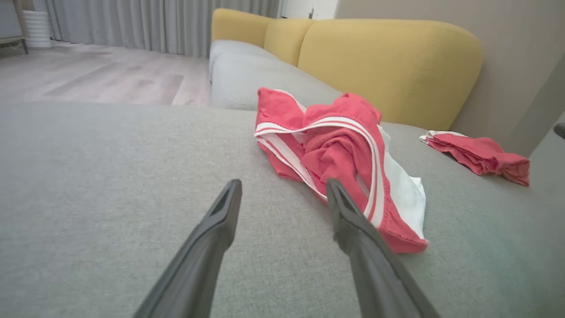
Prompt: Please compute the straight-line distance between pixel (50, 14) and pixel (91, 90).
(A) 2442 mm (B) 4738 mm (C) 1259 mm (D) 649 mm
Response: (A)

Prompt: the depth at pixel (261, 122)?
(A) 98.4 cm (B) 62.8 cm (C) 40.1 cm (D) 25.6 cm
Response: (D)

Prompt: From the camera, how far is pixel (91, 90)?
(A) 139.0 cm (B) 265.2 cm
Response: (A)

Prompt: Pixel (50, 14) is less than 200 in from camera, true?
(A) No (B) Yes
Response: (B)

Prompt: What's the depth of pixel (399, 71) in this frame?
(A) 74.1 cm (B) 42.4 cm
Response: (A)

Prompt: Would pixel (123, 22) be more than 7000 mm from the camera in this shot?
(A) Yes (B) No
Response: (B)

